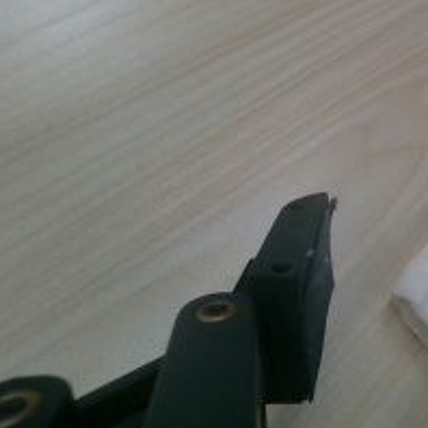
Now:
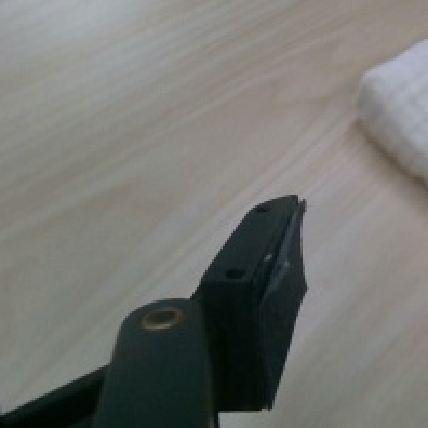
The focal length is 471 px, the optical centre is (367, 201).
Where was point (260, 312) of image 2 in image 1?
on the gripper
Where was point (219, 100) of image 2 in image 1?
[307, 147]
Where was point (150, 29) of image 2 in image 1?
[221, 60]
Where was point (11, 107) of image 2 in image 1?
[69, 154]
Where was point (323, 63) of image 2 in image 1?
[414, 104]
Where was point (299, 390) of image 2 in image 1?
out of view
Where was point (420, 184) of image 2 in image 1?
out of view
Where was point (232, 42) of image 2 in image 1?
[313, 77]
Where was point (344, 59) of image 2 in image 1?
out of view
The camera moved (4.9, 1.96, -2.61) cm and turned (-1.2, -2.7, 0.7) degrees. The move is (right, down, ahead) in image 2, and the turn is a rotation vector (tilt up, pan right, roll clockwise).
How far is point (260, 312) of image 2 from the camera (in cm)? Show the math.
Match in image 1: it moves with the camera, so can't triangulate
Depth by eye ≈ 7.0 cm
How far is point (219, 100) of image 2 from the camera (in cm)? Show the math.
Match in image 1: (307, 147)
Lens distortion: small
Without the rotation = (307, 147) rotated by (1.2, 2.7, -0.7) degrees = (329, 138)
Shift in x = 329 - 219 = 110 px
Pixels from centre = 329 - 367 = -38 px
Depth = (focal length * move right - pixels from centre * move ahead) / shift = (471 * 4.9 - (-38) * (-2.61)) / 110 = (2307.9 - 99.18) / 110 = 2208.72 / 110 = 20.1 cm
